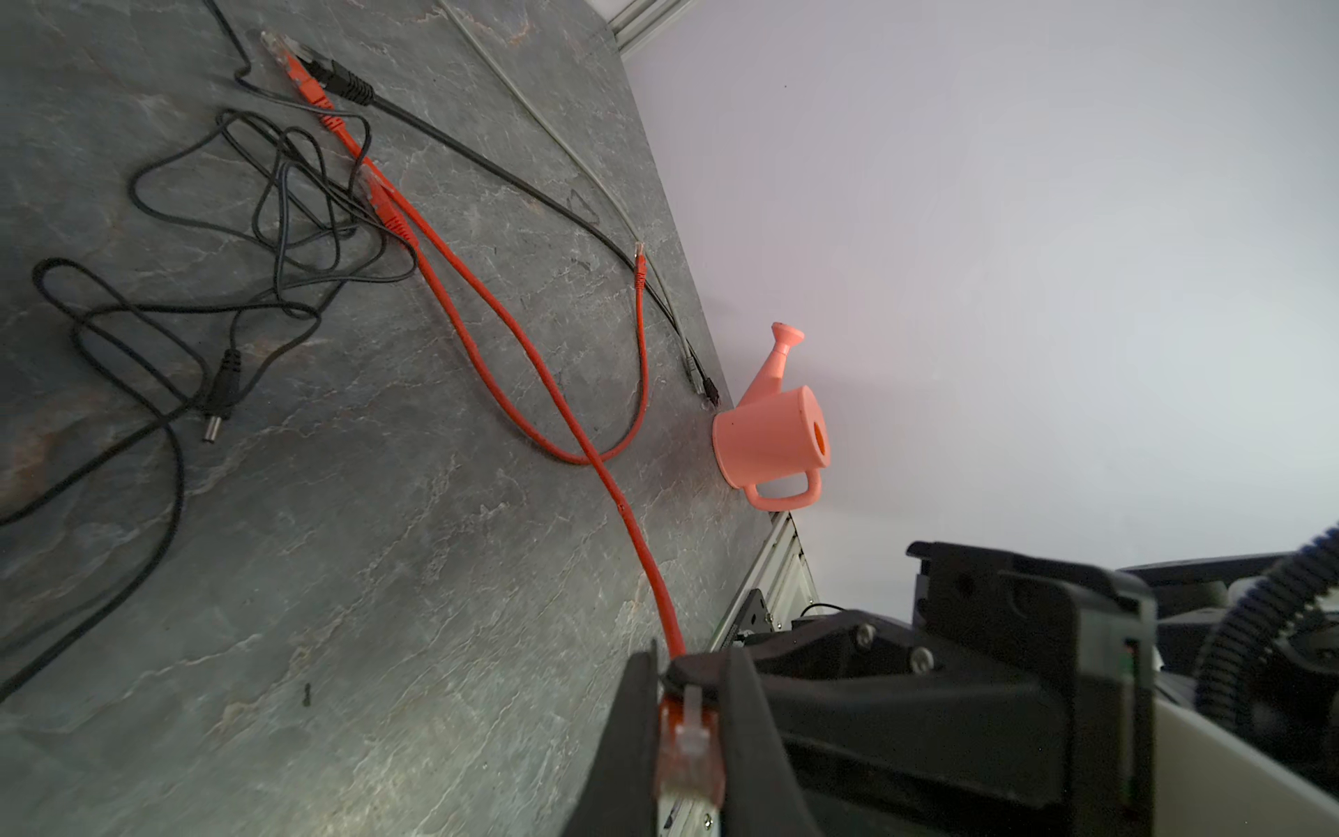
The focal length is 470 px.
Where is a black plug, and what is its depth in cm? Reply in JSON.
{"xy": [220, 399], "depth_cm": 18.4}
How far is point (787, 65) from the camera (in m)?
0.645
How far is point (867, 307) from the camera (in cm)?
66.4
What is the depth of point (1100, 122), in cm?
53.4
